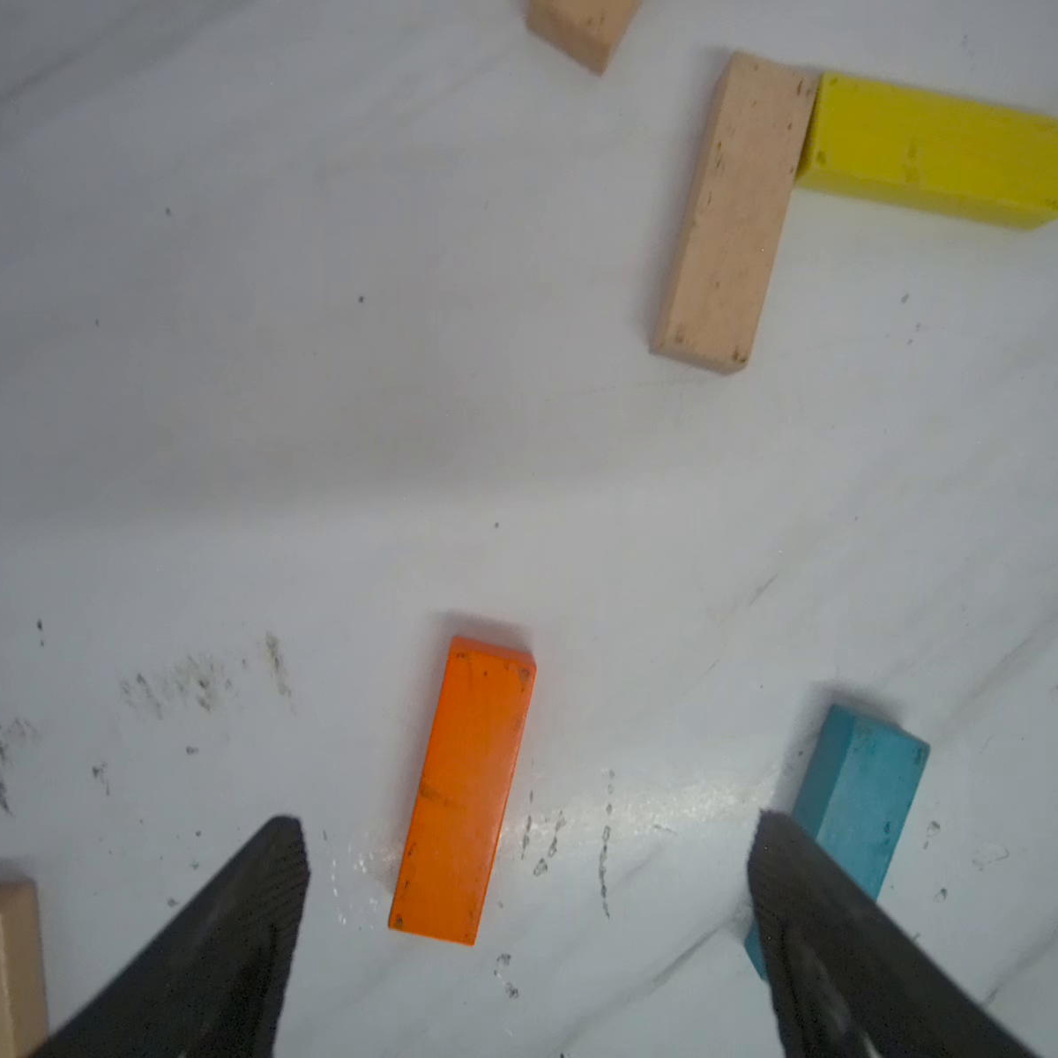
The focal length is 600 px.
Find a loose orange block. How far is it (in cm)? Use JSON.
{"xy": [465, 787], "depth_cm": 18.9}
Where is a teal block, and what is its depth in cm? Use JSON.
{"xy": [860, 805], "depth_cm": 19.7}
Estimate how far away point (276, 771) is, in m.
0.199
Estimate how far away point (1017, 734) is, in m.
0.215
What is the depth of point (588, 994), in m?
0.210
